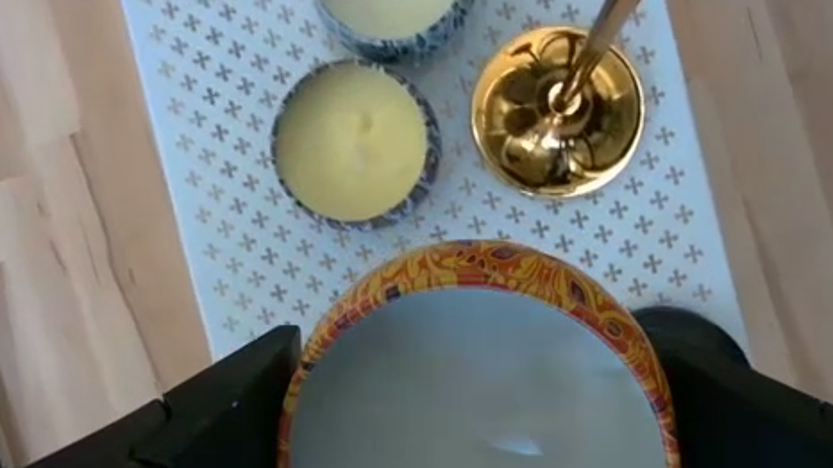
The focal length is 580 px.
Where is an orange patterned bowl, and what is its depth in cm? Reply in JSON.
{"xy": [479, 440], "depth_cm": 9.7}
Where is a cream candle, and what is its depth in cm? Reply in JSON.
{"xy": [356, 129], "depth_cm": 20.8}
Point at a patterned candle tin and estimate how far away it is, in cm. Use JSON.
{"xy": [388, 50], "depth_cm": 20.9}
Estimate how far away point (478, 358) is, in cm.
9.2
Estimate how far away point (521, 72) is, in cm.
22.0
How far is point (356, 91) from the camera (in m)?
0.207
